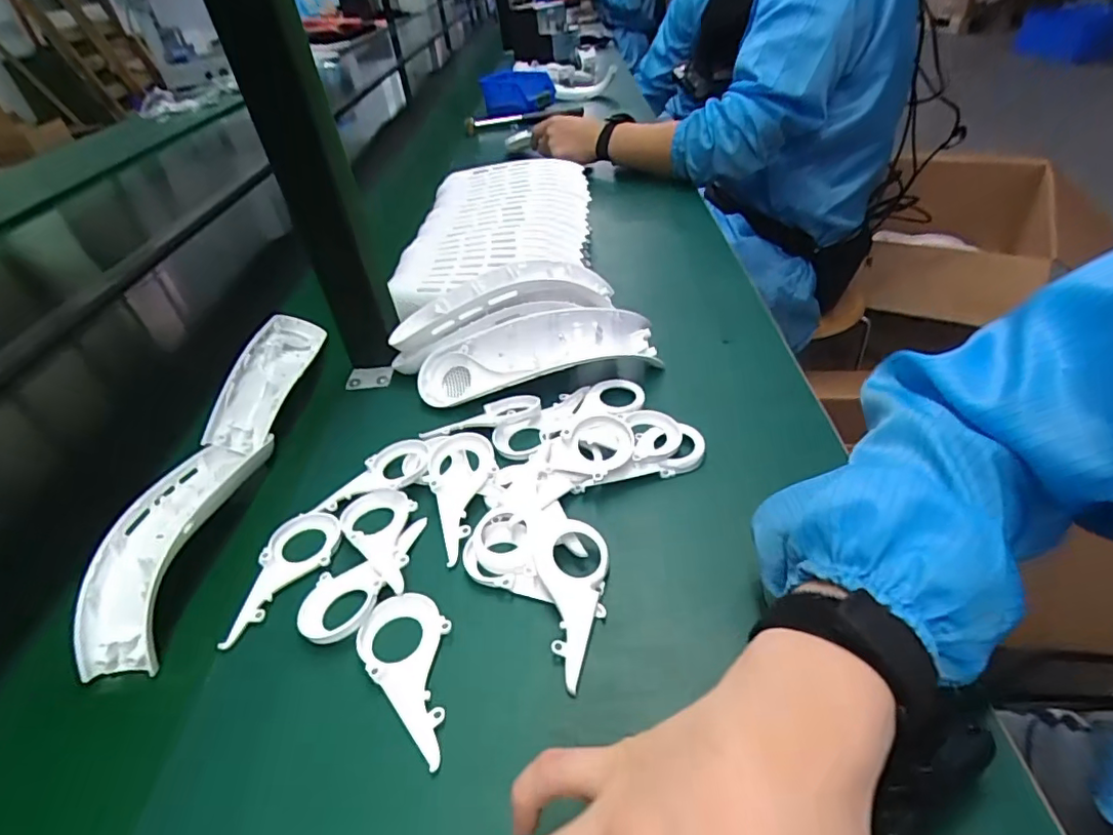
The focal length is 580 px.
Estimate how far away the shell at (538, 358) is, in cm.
46.9
